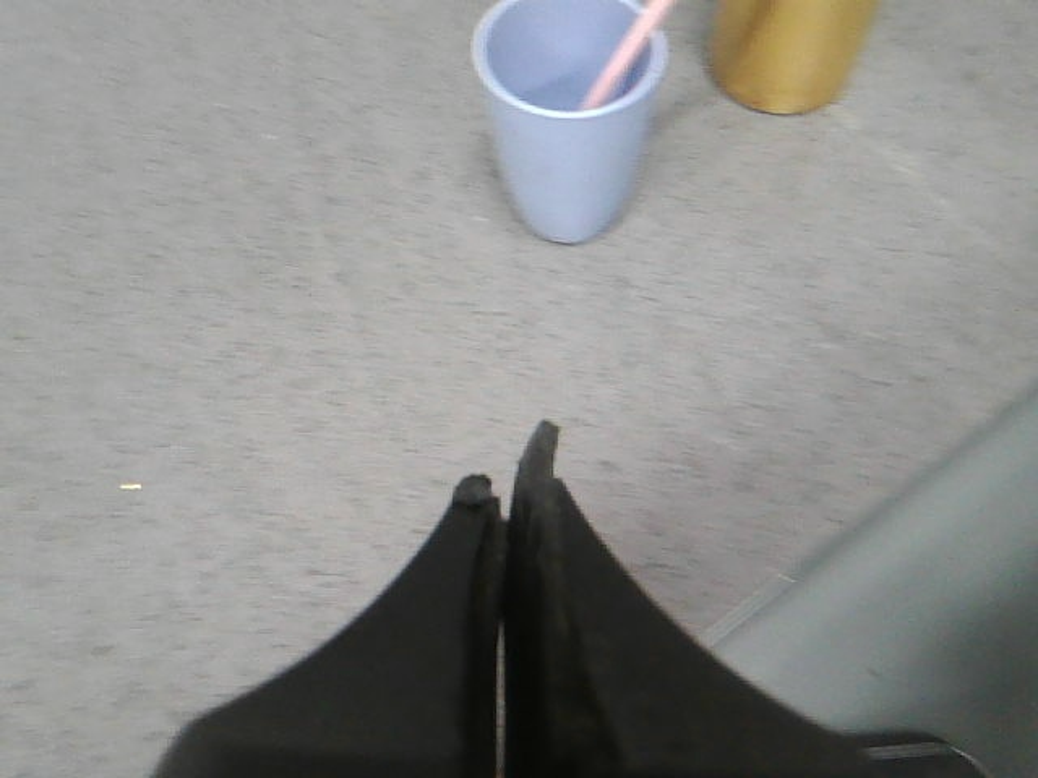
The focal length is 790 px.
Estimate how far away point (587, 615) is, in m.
0.080
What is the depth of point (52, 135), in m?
0.465
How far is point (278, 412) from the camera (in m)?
0.377
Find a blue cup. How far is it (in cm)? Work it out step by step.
Location: (568, 161)
Edges: (492, 121), (649, 121)
Size in pixels = 649 - 492 = 157 px
Physical size ≈ 6.7 cm
Depth = focal length × physical size / size in pixels = 790 × 6.7 / 157 = 33.7 cm
